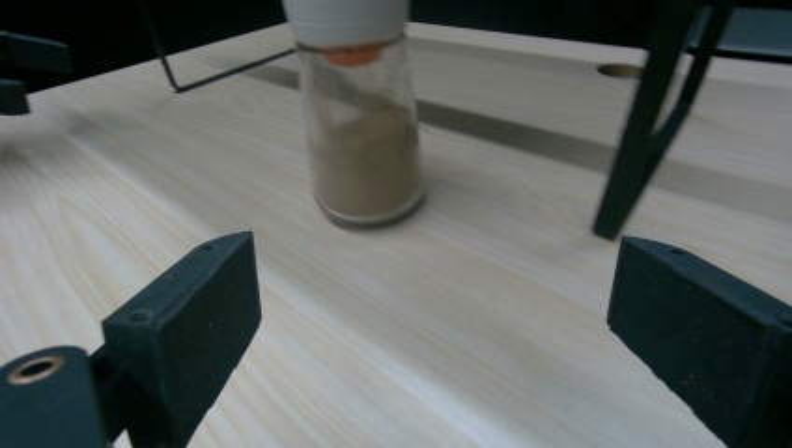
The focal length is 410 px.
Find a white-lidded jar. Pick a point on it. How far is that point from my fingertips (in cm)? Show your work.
Where the fingertips would meet: at (427, 247), depth ≈ 11.2 cm
White-lidded jar: at (359, 101), depth ≈ 20.6 cm
Ahead = object depth − fingertip depth = 20.6 − 11.2 = 9.4 cm
Right of the fingertips ≈ -2.7 cm
Down from the fingertips ≈ -6.8 cm
Distance = √(ahead² + right² + down²) = √(9.4² + (-2.7)² + (-6.8)²) = 11.9 cm
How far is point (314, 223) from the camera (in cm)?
25.0
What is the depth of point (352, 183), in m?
0.23
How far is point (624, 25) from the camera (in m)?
1.80
